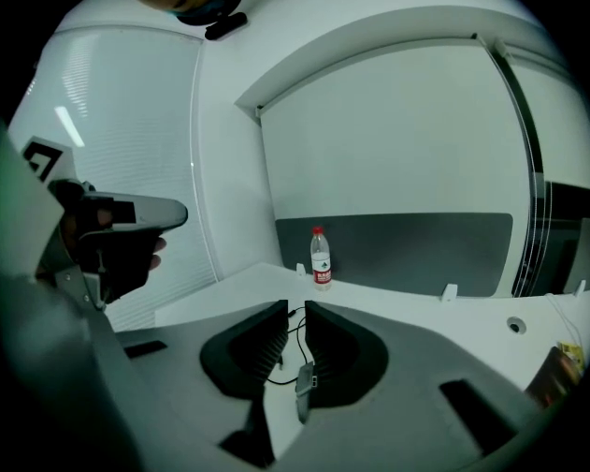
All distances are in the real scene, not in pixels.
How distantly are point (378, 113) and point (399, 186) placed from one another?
0.28 meters

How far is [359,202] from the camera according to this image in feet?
1.70

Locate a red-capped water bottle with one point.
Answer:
[320,257]

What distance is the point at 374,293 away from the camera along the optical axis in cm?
39.2

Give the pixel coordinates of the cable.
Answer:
(299, 346)

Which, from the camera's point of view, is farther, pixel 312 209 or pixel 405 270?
pixel 312 209

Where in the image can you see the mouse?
(301, 390)

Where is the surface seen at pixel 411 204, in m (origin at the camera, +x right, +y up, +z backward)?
(0.405, 0.107, -0.399)

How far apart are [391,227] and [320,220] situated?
21.6 centimetres

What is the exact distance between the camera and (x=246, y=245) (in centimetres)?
75.0

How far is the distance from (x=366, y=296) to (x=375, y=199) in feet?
1.12

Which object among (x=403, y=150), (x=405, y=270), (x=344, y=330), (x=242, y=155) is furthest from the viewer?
(x=242, y=155)

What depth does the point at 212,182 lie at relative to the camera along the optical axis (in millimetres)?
598

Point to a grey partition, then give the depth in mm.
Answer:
(416, 242), 293 mm

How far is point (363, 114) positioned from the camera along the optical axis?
400 mm

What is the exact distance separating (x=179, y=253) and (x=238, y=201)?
1.259 ft

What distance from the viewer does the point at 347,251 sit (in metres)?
0.43

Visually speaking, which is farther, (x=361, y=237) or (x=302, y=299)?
(x=302, y=299)

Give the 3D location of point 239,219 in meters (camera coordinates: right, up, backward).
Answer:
(-0.292, 0.086, -0.715)

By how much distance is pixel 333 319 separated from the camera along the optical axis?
7.3cm

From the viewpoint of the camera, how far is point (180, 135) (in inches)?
18.40
